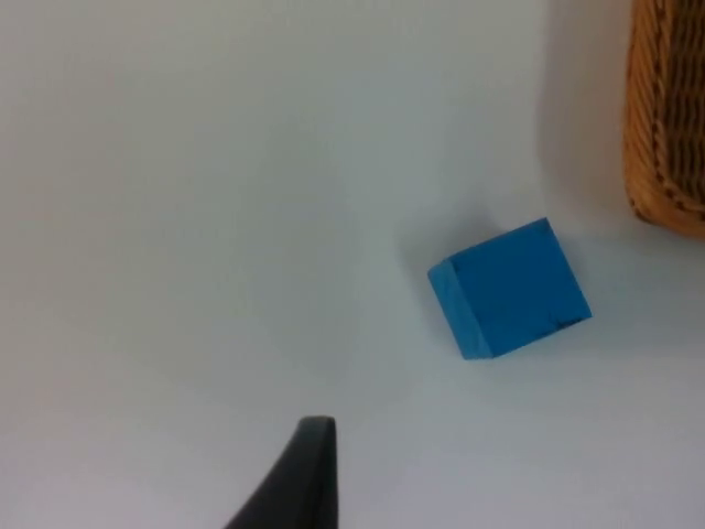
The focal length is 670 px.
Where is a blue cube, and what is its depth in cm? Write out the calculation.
Position in the image: (508, 292)
Edge pixels: (446, 318), (568, 265)
Span in pixels = √((568 − 446)² + (318 − 265)²) = 133 px
Real span ≈ 6.3 cm
Distance from the camera = focal length × real span ÷ span in pixels = 670 × 6.3 ÷ 133 = 31.7 cm
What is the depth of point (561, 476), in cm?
33.3
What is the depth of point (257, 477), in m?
0.318
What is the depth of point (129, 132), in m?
0.338
